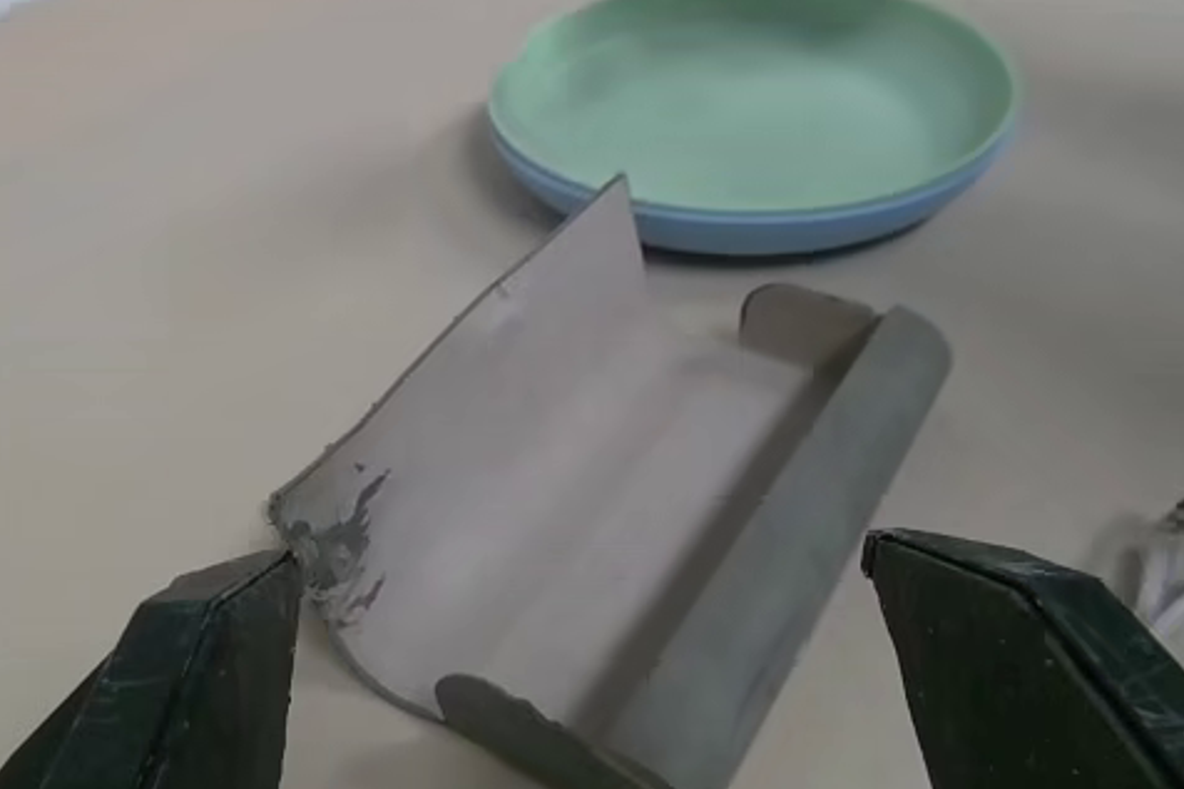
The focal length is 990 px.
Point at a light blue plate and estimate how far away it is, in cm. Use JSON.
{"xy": [777, 113], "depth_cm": 35.8}
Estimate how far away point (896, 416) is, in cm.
21.6
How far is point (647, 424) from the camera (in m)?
0.24
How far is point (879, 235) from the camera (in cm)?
28.7
